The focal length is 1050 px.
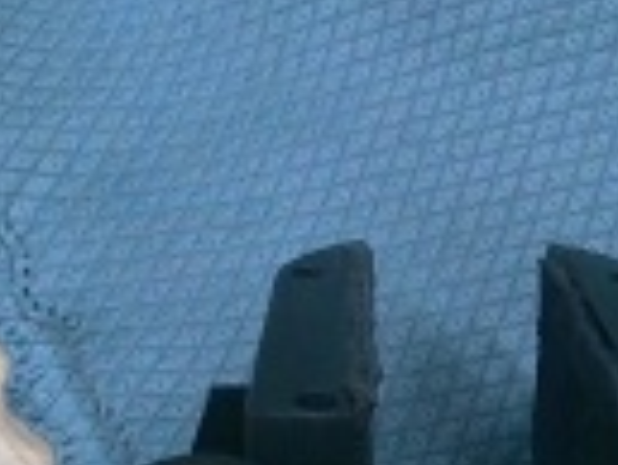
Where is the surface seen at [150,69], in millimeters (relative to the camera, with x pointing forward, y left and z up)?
(129, 19, 19)

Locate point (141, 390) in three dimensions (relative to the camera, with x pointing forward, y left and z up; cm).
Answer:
(10.2, 1.6, -1.6)

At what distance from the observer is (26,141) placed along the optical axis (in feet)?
0.40

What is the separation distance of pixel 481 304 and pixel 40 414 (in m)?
0.05

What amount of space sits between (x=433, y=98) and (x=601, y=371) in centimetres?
4.9

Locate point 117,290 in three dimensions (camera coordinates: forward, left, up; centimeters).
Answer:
(11.0, 2.0, -0.6)

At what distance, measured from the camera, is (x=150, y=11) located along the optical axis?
134 mm

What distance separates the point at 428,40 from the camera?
0.399 ft

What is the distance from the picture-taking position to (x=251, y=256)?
11.0 centimetres

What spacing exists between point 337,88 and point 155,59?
0.078ft

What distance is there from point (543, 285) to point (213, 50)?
55 mm

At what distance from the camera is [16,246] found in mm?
115

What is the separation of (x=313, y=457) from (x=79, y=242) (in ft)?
0.17

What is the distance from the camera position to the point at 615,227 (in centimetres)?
10.6

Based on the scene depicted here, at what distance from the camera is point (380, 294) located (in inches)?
4.12

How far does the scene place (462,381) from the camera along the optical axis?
0.10 m

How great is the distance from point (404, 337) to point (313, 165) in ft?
0.08

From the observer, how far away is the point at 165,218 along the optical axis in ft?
0.38
